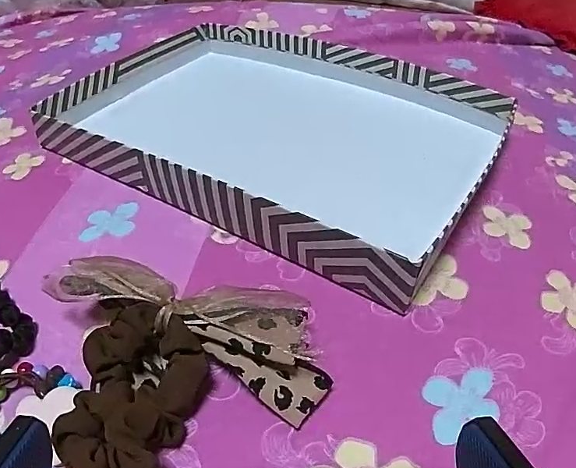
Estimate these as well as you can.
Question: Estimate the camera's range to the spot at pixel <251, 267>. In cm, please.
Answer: 26.0 cm or so.

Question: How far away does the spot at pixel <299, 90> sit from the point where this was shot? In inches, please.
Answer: Its depth is about 16.6 in.

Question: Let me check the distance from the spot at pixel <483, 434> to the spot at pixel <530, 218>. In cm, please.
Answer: The distance is about 23.9 cm.

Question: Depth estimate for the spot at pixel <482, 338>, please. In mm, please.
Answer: About 223 mm from the camera.

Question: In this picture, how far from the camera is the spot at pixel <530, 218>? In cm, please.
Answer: The spot at pixel <530, 218> sits about 29.5 cm away.

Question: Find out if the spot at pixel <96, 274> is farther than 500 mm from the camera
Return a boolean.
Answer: False

